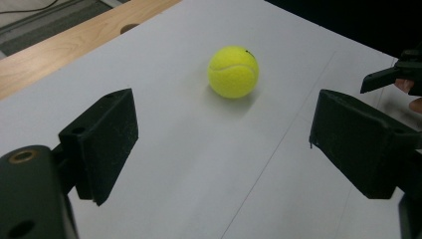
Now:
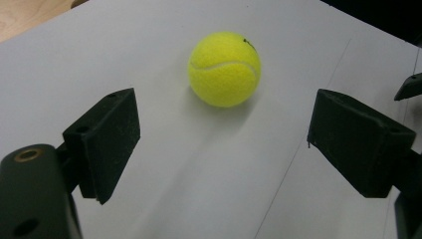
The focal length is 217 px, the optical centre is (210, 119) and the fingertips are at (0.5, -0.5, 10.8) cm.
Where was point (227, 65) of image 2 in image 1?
[234, 67]
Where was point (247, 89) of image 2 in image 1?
[249, 83]
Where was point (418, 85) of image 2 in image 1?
[374, 80]
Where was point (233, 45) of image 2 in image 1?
[238, 53]
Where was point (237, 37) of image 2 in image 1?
[241, 48]
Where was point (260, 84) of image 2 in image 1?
[259, 81]
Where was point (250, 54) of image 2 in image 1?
[250, 59]
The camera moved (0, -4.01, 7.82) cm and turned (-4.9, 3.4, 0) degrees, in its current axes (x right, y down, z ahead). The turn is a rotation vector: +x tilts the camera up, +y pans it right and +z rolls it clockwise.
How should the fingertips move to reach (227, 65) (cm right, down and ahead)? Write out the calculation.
In image 1: (234, 67)
Lens distortion: small
With the camera's turn undone = (234, 67) rotated by (4.9, -3.4, 0) degrees = (221, 47)
Disparity in y = 47 − 65 = -18 px
Pixels from centre = 47 − 119 = -72 px
Depth = (focal length × move down − pixels from centre × move ahead) ÷ disparity = (217 × (-4.01) − (-72) × 7.82) ÷ (-18) = (-870.17 − (-563.04)) ÷ (-18) = -307.13 ÷ (-18) = 17.1 cm
Right of the camera = (x − centre x) × depth ÷ focal length = (227 − 210) × 17.1 ÷ 217 = 1.3 cm
Down from the camera = (y − centre y) × depth ÷ focal length = (65 − 119) × 17.1 ÷ 217 = -4.3 cm
From the fingertips = (right, down, depth) − fingertips = (1.3, -4.3, 17.1) − (0.5, -0.5, 10.8) = (0.8, -3.8, 6.3) cm
Would closing now pinch that exact spot? no
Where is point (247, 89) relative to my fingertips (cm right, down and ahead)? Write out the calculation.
In image 1: (249, 83)
Lens distortion: small
With the camera's turn undone = (249, 83) rotated by (4.9, -3.4, 0) degrees = (236, 64)
Disparity in y = 64 − 89 = -25 px
Pixels from centre = 64 − 119 = -55 px
Depth = (focal length × move down − pixels from centre × move ahead) ÷ disparity = (217 × (-4.01) − (-55) × 7.82) ÷ (-25) = (-870.17 − (-430.1)) ÷ (-25) = -440.07 ÷ (-25) = 17.6 cm
Right of the camera = (x − centre x) × depth ÷ focal length = (247 − 210) × 17.6 ÷ 217 = 3.0 cm
Down from the camera = (y − centre y) × depth ÷ focal length = (89 − 119) × 17.6 ÷ 217 = -2.4 cm
From the fingertips = (right, down, depth) − fingertips = (3.0, -2.4, 17.6) − (0.5, -0.5, 10.8) = (2.5, -1.9, 6.8) cm
Would closing now pinch that exact spot? no
